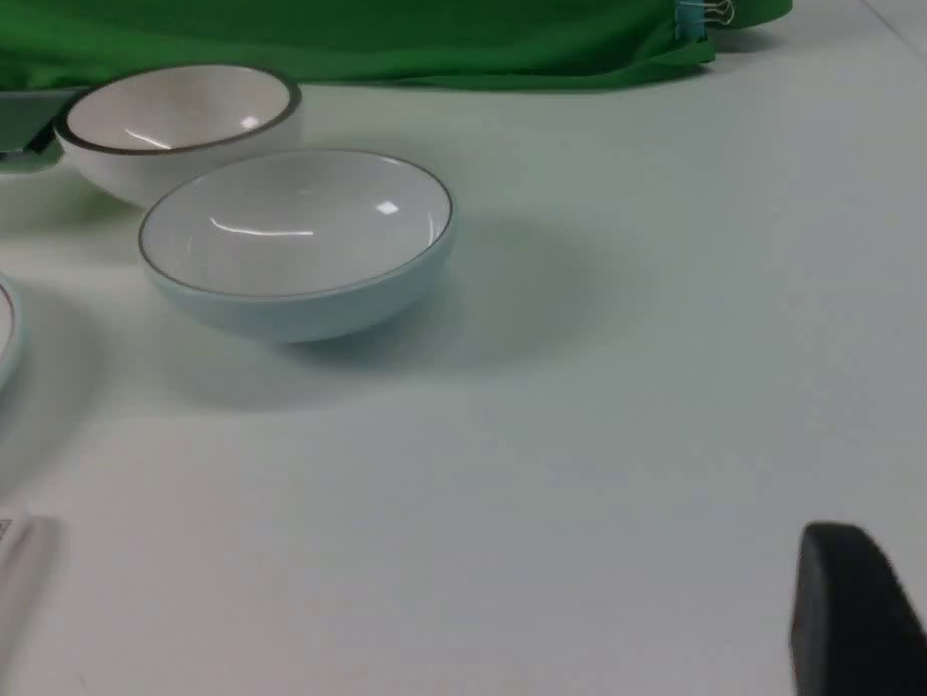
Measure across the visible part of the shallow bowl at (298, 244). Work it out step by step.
True size ≈ 12.4 cm
Opposite edges: (138, 246), (451, 246)
Apparent size = 451 - 138 = 313 px
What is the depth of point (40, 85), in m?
0.59
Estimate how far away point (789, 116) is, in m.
0.58
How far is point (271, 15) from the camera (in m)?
0.59
